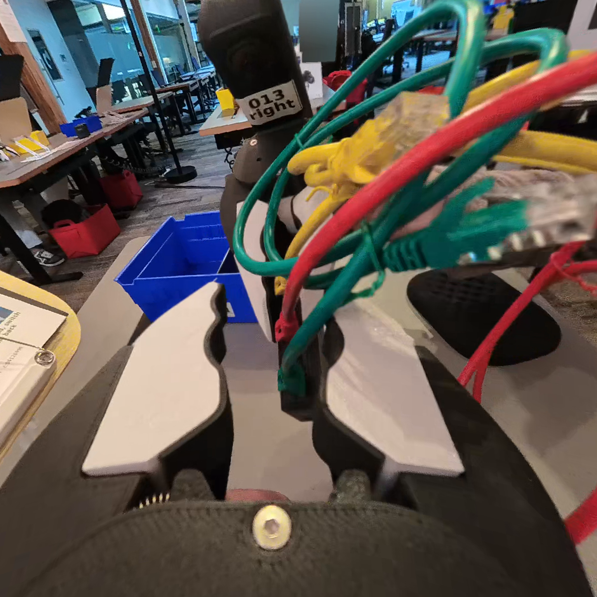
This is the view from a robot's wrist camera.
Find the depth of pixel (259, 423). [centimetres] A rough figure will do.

around 35 cm

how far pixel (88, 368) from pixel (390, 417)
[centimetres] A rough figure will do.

around 52 cm

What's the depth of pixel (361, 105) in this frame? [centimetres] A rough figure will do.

around 17 cm

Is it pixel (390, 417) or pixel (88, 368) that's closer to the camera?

pixel (390, 417)

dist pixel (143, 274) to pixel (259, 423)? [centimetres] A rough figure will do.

around 31 cm

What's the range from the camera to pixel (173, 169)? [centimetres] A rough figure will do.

around 378 cm

